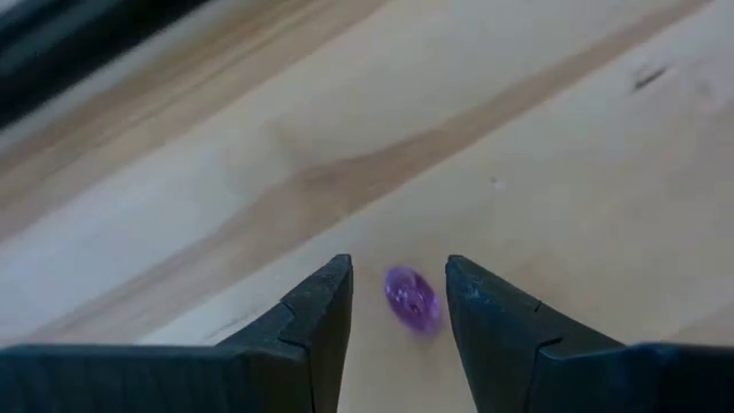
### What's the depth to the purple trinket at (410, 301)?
12.3 cm.

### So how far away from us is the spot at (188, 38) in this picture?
13.3 cm.

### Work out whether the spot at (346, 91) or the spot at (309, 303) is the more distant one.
The spot at (346, 91).

